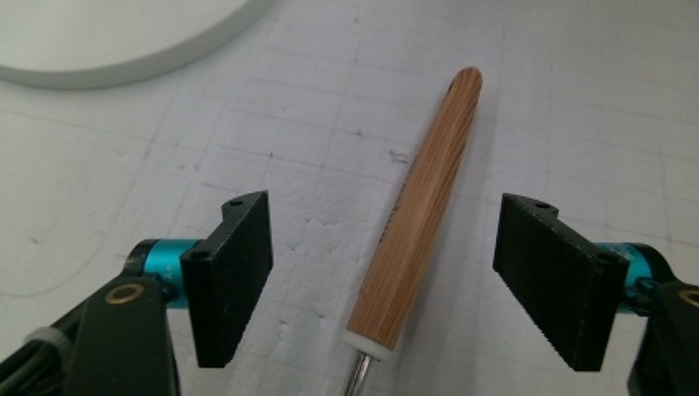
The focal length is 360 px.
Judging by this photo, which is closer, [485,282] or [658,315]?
[658,315]

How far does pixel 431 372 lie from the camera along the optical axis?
12.5 centimetres

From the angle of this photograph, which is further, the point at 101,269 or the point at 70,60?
the point at 70,60

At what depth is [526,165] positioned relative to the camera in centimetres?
15.4

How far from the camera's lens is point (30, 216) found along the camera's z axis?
0.150 m

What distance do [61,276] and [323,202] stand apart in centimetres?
10.8

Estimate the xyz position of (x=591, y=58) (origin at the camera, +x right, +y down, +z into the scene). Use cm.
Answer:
(12.1, -6.9, 17.5)

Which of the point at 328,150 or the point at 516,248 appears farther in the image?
the point at 328,150

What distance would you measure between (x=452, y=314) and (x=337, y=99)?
4.17 inches

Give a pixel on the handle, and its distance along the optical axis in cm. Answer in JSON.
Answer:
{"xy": [421, 208], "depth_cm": 12.5}

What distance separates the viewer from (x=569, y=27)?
183 millimetres

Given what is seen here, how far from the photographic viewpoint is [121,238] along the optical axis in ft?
0.477

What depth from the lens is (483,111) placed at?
0.165 m

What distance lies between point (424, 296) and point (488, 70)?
11.4 centimetres

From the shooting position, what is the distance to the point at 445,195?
0.132 metres

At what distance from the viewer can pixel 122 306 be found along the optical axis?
6.0 cm

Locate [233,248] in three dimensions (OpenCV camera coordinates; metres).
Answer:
(-0.025, 0.011, 0.078)

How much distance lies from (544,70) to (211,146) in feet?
0.534
